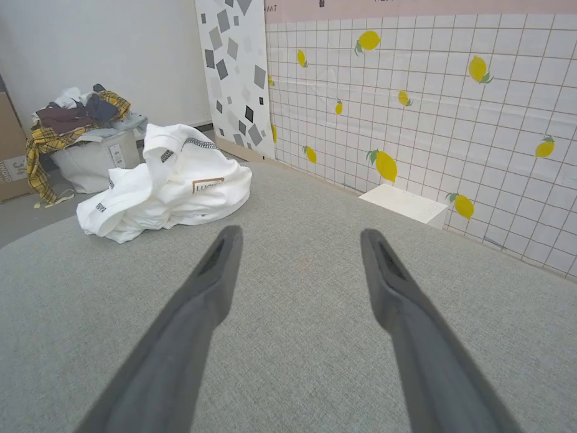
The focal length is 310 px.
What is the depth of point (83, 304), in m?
0.314
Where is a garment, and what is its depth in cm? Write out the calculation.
Pixel: (186, 189)
Edge pixels: (130, 239), (213, 143)
Span in pixels = sqrt((213 - 130)^2 + (239 - 143)^2) = 127 px
Real span: about 16.8 cm
Distance = focal length * real span / span in pixels = 310 * 16.8 / 127 = 41.0 cm
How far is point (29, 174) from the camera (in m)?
1.293
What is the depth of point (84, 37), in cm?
157.2
